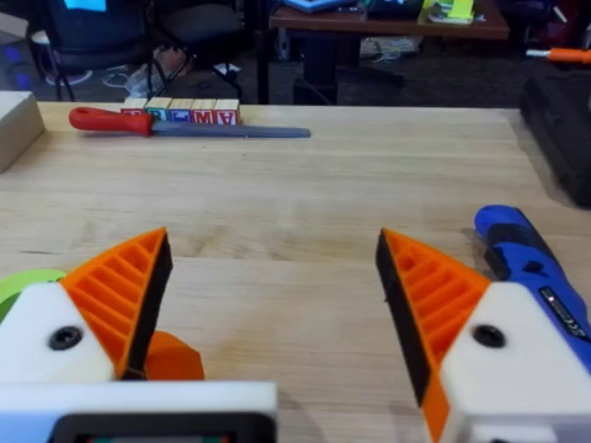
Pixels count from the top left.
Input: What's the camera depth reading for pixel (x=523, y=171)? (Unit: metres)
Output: 0.53
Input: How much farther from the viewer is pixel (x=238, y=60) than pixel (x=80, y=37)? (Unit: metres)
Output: 1.23
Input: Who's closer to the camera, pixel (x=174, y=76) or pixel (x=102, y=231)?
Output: pixel (x=102, y=231)
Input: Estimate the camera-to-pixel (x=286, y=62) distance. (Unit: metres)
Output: 3.17
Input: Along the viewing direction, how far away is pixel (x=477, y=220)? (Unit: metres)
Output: 0.43
